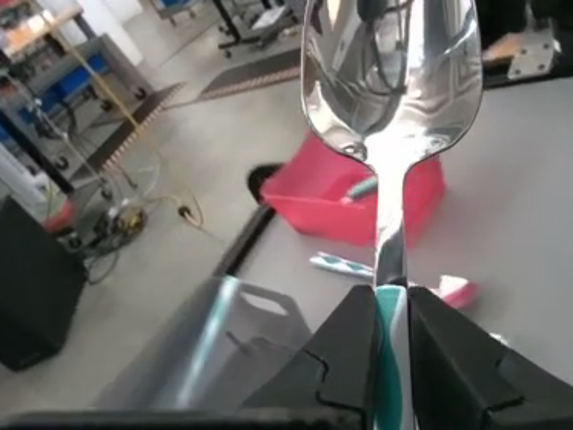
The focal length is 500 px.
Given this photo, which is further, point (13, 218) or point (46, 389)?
point (13, 218)

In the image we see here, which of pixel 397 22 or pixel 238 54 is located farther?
pixel 238 54

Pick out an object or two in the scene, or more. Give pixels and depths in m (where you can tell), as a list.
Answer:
- red bin [357, 194]
- teal-handled spoon [387, 125]: 0.115 m

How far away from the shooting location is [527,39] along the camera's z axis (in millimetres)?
649

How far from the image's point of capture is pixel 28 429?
37mm

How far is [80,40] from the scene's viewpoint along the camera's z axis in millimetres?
4803

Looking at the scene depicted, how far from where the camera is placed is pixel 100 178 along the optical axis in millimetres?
3602

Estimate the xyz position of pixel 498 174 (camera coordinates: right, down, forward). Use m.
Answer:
(0.225, -0.043, 0.505)

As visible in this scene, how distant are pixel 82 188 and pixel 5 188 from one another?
448 millimetres

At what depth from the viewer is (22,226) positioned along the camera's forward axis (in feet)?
8.42

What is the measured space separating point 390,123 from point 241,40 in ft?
15.91

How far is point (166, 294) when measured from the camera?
233.4 centimetres

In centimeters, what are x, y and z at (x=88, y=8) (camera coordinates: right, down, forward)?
(-189.7, -200.1, 507.2)

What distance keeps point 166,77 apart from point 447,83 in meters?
5.55

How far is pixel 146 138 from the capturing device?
4.19 meters

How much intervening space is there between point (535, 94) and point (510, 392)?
607 millimetres

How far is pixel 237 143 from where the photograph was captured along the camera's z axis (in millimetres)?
3260

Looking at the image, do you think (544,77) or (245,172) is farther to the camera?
(245,172)
